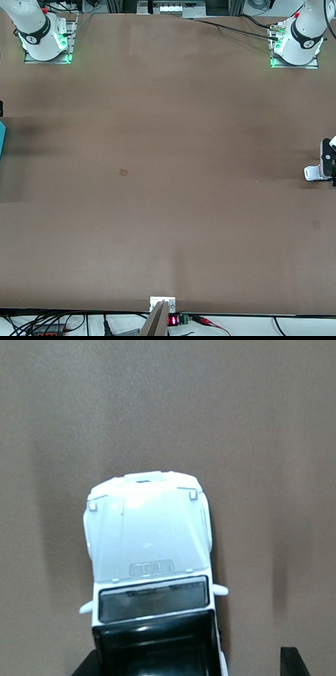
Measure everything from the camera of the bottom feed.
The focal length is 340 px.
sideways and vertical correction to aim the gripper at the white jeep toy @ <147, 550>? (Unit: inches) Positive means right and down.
(-0.6, -2.3)
